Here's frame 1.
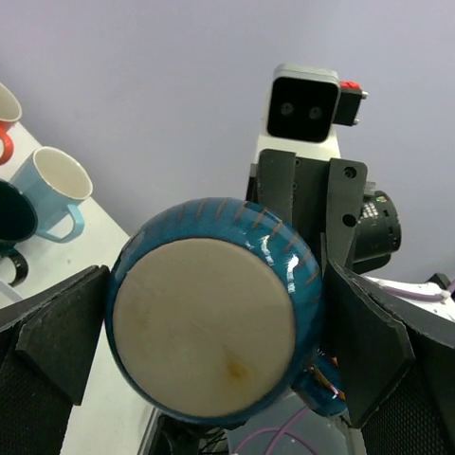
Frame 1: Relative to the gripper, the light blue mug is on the left.
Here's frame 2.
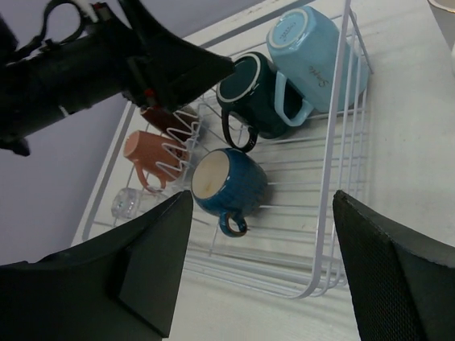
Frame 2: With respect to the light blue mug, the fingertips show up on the left side of the frame.
